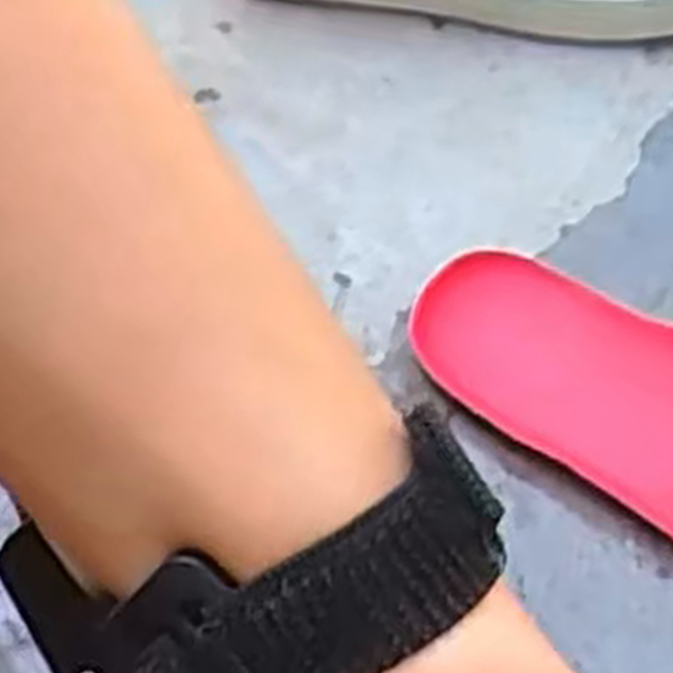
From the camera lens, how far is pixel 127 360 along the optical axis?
196mm

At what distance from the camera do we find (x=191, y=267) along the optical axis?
0.656ft

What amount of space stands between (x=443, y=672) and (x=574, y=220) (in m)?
0.360

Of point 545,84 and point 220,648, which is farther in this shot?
point 545,84

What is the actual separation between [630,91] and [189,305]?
1.329 feet

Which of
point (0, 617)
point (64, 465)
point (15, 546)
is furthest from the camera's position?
point (0, 617)

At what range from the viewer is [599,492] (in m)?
0.466

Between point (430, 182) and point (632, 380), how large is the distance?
0.126 metres

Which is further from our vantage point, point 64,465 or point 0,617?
point 0,617

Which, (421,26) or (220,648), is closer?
(220,648)

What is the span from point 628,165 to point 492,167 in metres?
0.054

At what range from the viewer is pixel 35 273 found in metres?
0.193

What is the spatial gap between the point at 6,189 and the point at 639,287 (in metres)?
0.366

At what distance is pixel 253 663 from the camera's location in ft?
0.676

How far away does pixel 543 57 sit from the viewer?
22.73 inches

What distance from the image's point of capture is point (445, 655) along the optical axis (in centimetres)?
20.0

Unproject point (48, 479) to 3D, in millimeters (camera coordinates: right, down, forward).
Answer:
(-44, 22, 207)

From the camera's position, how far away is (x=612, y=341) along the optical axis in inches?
18.90

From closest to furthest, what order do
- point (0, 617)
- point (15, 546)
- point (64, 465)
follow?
point (64, 465)
point (15, 546)
point (0, 617)

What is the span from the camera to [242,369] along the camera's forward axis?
20.1 cm

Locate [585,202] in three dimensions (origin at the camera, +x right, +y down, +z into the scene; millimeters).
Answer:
(97, -53, 541)

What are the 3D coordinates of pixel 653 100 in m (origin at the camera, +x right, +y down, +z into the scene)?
(0.129, -0.097, 0.564)

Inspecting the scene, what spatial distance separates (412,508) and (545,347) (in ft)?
0.949
